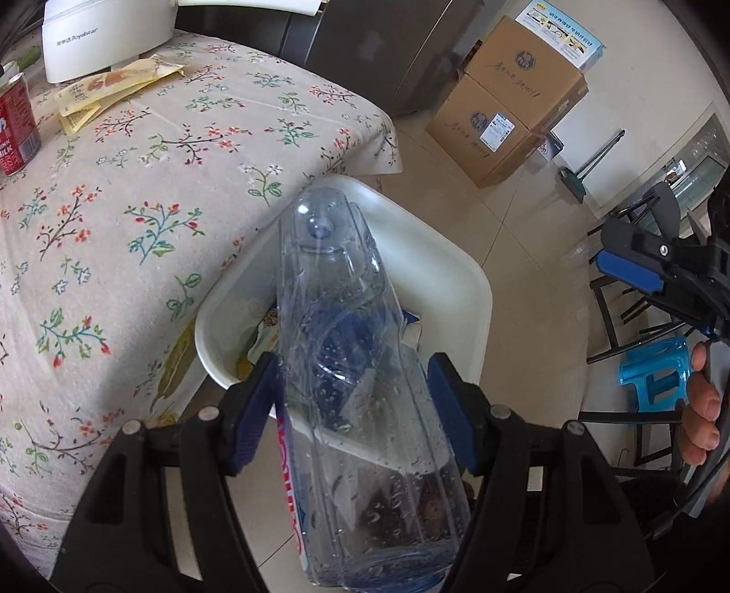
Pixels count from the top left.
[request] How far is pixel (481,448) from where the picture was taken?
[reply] Approx. 6.3 cm.
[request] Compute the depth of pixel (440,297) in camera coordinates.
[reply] Approx. 33.0 cm.
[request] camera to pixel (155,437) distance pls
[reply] Approx. 6.2 cm.
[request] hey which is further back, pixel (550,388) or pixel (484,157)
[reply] Pixel (484,157).
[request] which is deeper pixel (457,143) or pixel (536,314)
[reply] Pixel (457,143).
